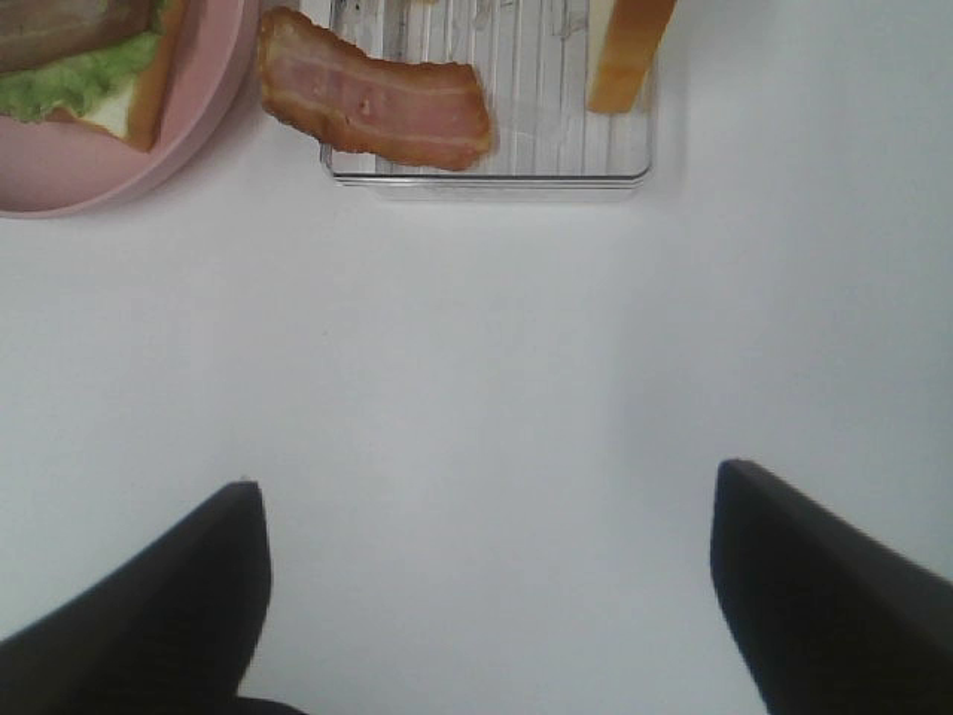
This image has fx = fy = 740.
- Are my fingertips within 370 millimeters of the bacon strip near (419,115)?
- Yes.
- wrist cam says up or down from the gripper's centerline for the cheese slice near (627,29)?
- Up.
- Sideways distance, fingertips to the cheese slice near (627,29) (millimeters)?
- Right by 55 millimeters.
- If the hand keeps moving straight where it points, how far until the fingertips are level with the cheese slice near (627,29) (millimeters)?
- 173 millimeters.
